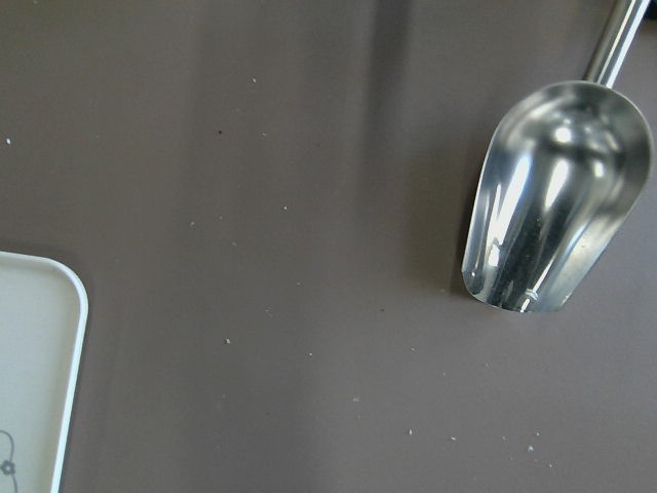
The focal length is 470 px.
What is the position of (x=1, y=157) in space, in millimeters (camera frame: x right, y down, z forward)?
(-230, -61, 332)

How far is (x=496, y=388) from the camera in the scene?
321 millimetres

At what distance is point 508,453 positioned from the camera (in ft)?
1.045

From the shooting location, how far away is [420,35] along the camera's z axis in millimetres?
334

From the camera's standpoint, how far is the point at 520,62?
0.332 m

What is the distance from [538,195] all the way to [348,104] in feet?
0.461

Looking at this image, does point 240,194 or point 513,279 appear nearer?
point 513,279

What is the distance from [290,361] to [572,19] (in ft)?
1.017

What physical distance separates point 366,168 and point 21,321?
0.851 ft

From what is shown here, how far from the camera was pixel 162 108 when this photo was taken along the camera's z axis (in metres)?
0.333

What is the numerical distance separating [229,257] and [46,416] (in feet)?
0.535

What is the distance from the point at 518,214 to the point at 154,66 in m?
0.268

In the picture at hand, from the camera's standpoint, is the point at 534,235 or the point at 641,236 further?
the point at 641,236

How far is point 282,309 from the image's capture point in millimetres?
325

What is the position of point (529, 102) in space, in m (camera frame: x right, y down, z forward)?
(0.125, -0.089, 0.297)

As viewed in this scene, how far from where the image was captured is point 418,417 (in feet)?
1.050

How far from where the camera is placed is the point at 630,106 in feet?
0.955

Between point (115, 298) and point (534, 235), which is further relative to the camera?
point (115, 298)

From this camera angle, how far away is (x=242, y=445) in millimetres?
320

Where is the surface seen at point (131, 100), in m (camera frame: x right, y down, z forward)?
(-0.139, -0.102, 0.333)

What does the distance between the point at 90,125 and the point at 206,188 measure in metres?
0.093
